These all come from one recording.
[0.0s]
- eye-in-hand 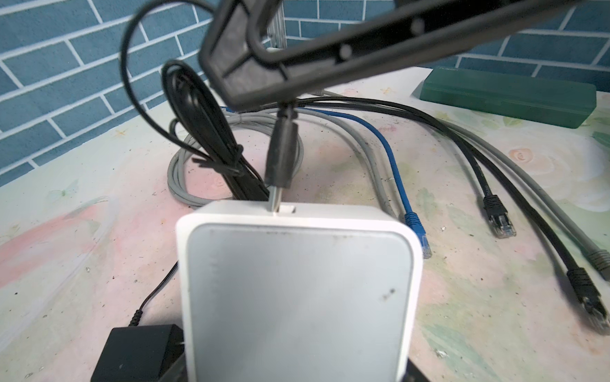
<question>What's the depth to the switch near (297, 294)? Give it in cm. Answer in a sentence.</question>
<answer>In camera coordinates, the switch near (297, 294) has a depth of 6.4 centimetres.</answer>
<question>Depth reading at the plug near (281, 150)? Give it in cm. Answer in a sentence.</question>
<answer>Looking through the camera, the plug near (281, 150) is about 6.6 centimetres away.</answer>
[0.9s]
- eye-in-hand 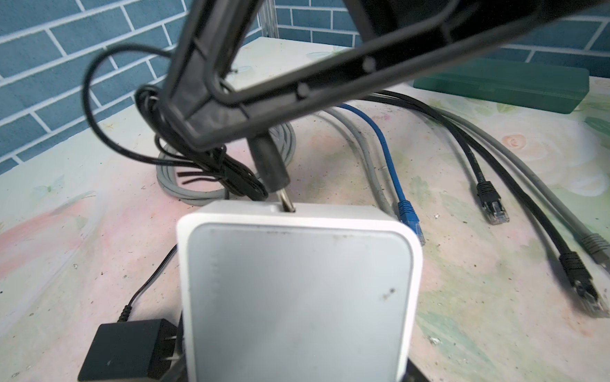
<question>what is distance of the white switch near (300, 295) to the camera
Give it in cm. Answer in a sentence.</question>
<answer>In camera coordinates, the white switch near (300, 295) has a depth of 6.4 centimetres.</answer>
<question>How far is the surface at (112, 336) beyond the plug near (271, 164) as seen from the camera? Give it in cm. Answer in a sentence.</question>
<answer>Measured from the camera, the surface at (112, 336) sits behind the plug near (271, 164) by 8.1 centimetres.</answer>
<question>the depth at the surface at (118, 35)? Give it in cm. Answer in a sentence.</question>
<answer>The picture puts the surface at (118, 35) at a depth of 44.1 centimetres.</answer>
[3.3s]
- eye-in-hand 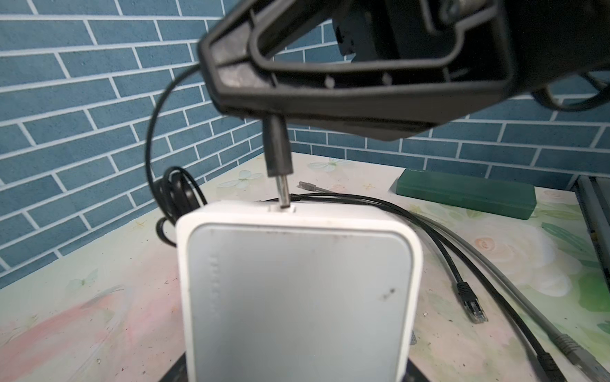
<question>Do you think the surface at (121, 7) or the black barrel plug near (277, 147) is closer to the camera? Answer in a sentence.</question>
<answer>Of the black barrel plug near (277, 147) and the surface at (121, 7), the one nearer the lens is the black barrel plug near (277, 147).</answer>
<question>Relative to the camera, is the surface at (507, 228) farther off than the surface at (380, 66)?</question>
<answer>Yep</answer>
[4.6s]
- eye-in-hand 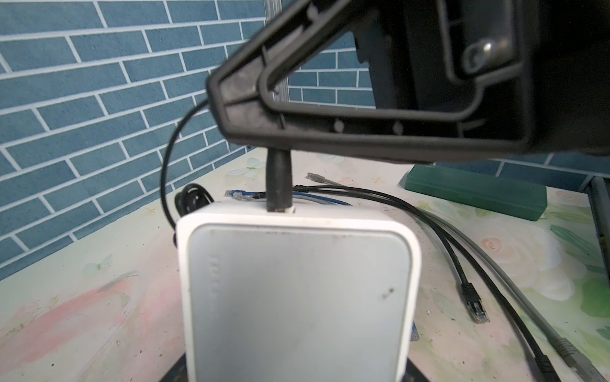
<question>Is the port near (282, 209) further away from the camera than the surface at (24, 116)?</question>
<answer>Nope</answer>
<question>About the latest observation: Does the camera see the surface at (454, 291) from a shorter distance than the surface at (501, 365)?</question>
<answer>Nope</answer>
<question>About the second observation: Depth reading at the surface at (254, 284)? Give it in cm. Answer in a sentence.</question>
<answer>The distance from the camera to the surface at (254, 284) is 6.3 centimetres.</answer>
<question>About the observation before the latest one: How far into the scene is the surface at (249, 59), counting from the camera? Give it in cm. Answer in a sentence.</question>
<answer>The surface at (249, 59) has a depth from the camera of 6.5 centimetres.</answer>
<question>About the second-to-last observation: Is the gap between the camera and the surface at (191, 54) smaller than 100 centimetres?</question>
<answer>Yep</answer>
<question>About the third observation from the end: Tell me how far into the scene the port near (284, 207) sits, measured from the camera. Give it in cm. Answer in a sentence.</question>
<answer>In camera coordinates, the port near (284, 207) has a depth of 6.8 centimetres.</answer>
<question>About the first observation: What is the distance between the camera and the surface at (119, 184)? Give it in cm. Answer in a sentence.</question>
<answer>The surface at (119, 184) appears at a camera distance of 32.1 centimetres.</answer>
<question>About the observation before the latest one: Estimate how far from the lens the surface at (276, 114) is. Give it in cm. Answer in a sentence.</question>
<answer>The surface at (276, 114) sits 7.0 centimetres from the camera.</answer>
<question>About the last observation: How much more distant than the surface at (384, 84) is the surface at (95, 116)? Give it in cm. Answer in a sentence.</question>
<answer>The surface at (95, 116) sits deeper in the scene than the surface at (384, 84), by 34.2 centimetres.</answer>
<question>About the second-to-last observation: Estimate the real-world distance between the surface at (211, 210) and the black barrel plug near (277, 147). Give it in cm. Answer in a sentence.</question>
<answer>The direct distance between the surface at (211, 210) and the black barrel plug near (277, 147) works out to 2.6 centimetres.</answer>
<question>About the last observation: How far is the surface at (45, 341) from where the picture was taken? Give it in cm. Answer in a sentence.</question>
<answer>By my estimate, the surface at (45, 341) is 25.3 centimetres from the camera.</answer>
